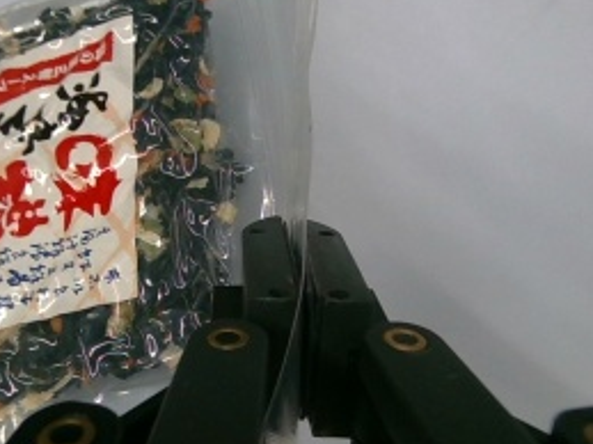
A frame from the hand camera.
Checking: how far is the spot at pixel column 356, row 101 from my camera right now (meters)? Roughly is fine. 0.16
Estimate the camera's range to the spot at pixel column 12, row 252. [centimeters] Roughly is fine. 14
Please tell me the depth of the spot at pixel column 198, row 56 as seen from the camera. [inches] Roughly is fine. 7
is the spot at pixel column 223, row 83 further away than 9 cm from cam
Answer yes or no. yes
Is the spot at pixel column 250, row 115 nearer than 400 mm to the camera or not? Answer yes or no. yes
